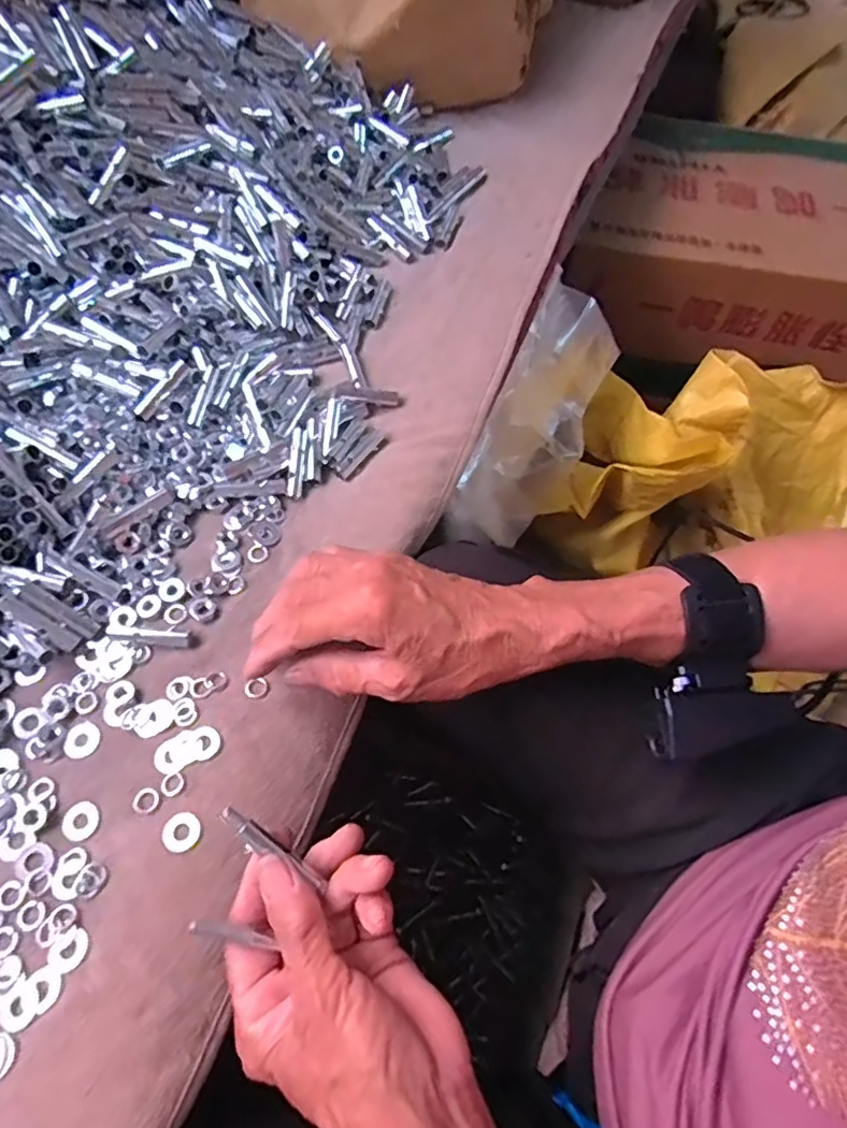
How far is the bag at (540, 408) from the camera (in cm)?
52.5
